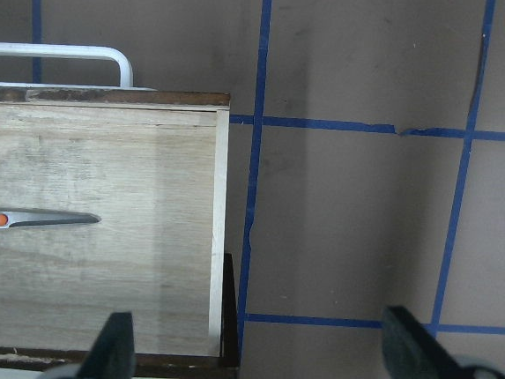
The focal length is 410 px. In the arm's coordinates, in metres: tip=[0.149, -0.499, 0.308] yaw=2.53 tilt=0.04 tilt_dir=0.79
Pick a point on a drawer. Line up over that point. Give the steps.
Drawer: at (219, 221)
Spot straight below the gripper: (237, 184)
Gap right in the image ≈ -0.018 m
Gap up in the image ≈ -0.002 m
Image right, in the arm's axes = (cos(yaw), sin(yaw)) = (cos(2.53), sin(2.53)) = (-0.819, 0.574)
Image up, in the arm's axes = (-sin(yaw), cos(yaw)) = (-0.574, -0.819)
Move = gap right × image right + gap up × image up = -0.018 × (-0.819, 0.574) + (-0.002) × (-0.574, -0.819) = (0.016, -0.009) m
Target = tip + move = (0.149, -0.499) + (0.016, -0.009) = (0.165, -0.508) m
Distance to move = √(0.016² + (-0.009)²) = 0.018 m
Lined up before the move (within 0.02 m)? 0.018 < 0.02, so yes
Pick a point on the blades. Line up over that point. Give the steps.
Blades: at (21, 217)
Spot straight below the gripper: (237, 184)
Gap right in the image ≈ -0.188 m
Gap up in the image ≈ -0.006 m
Image right, in the arm's axes = (cos(yaw), sin(yaw)) = (cos(2.53), sin(2.53)) = (-0.819, 0.574)
Image up, in the arm's axes = (-sin(yaw), cos(yaw)) = (-0.574, -0.819)
Move = gap right × image right + gap up × image up = -0.188 × (-0.819, 0.574) + (-0.006) × (-0.574, -0.819) = (0.157, -0.103) m
Target = tip + move = (0.149, -0.499) + (0.157, -0.103) = (0.306, -0.602) m
Distance to move = √(0.157² + (-0.103)²) = 0.188 m
Lined up before the move (within 0.02 m)? 0.188 ≥ 0.02, so no
